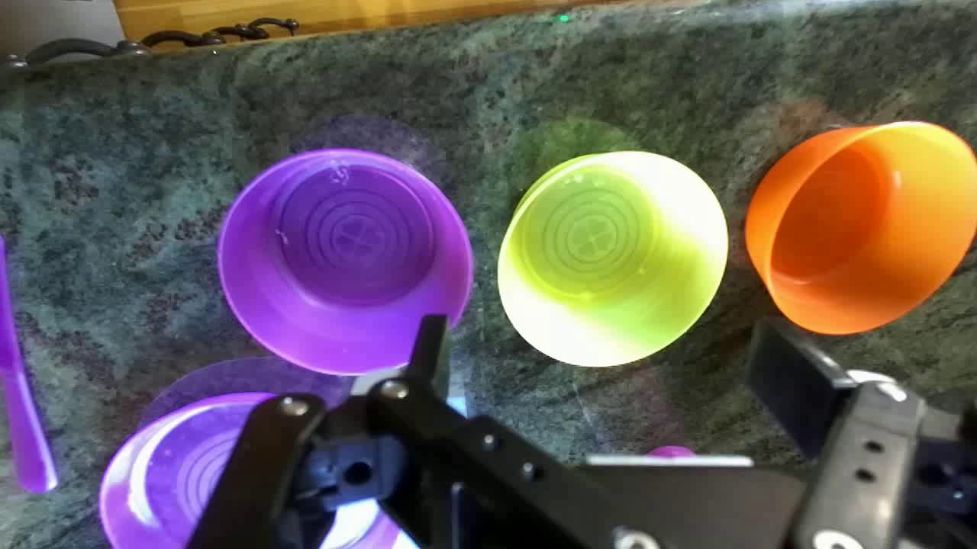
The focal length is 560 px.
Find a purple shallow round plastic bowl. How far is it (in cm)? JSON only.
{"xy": [344, 246], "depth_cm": 31.1}
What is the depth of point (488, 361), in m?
0.358
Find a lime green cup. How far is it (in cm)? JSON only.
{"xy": [615, 242], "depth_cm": 32.9}
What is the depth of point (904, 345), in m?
0.394
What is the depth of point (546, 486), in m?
0.080
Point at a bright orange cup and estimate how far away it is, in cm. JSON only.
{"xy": [863, 207], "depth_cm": 33.8}
